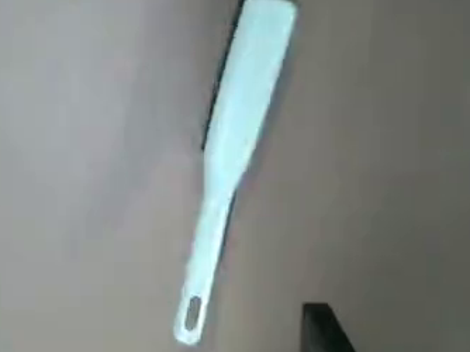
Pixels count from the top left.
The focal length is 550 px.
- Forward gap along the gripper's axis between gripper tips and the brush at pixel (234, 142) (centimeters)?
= 28.9
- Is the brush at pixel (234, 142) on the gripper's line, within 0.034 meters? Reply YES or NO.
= NO
